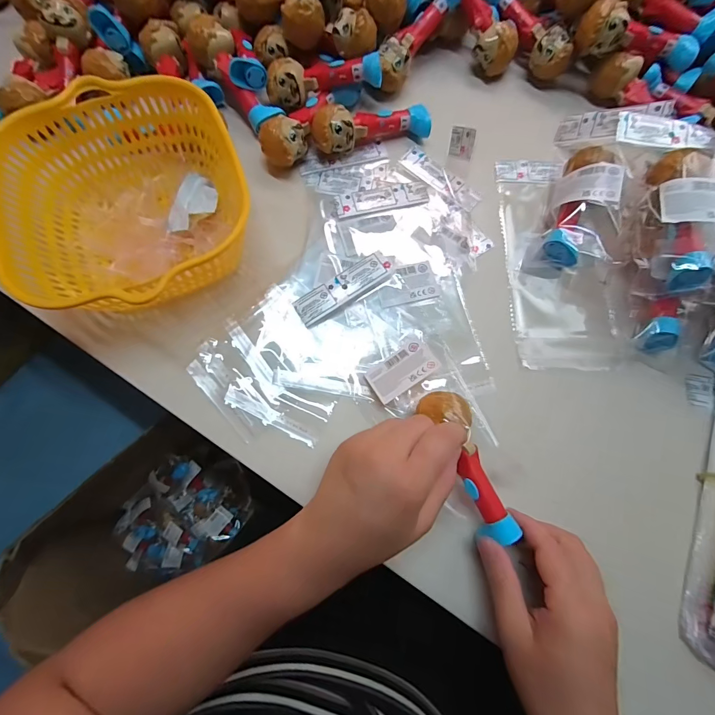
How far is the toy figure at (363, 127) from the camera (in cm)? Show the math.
Edge pixels: (310, 129), (431, 129)
True span ≈ 13.0 cm
Apparent span = 431 − 310 = 121 px
Focal length ≈ 350 px
Distance from the camera = focal length × true span / apparent span = 350 × 13.0 / 121 = 37.6 cm
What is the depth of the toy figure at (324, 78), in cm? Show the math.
Edge pixels: (266, 85), (382, 78)
True span ≈ 12.5 cm
Apparent span = √((382 − 266)² + (85 − 78)²) = 116 px
Distance from the camera = focal length × true span / apparent span = 350 × 12.5 / 116 = 37.7 cm
